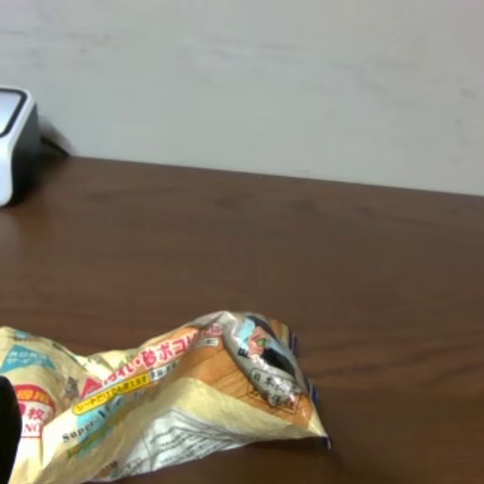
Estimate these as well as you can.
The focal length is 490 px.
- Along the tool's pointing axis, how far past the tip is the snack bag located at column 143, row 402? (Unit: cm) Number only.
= 10.6
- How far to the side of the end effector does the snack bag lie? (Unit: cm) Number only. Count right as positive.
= -5.5
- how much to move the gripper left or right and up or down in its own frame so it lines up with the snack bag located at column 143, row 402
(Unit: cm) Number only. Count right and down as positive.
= (-5.5, 9.4)
